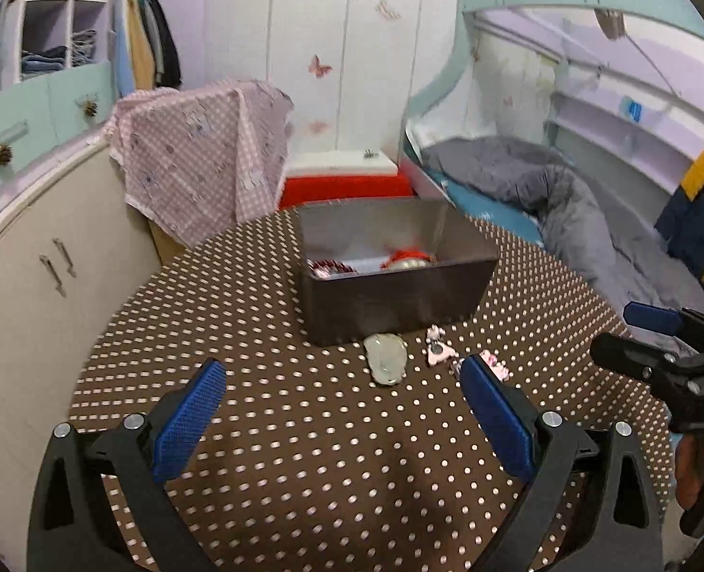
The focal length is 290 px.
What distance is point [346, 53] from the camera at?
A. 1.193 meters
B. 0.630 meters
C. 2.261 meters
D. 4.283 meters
A
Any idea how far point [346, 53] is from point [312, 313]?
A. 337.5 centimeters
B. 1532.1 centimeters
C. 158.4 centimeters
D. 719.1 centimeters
C
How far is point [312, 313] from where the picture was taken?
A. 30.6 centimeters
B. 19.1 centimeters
B
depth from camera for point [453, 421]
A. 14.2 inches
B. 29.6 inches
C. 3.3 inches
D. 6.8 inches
D
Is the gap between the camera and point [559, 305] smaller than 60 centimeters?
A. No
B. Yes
B
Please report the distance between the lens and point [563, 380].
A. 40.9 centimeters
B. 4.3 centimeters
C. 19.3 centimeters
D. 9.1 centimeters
C
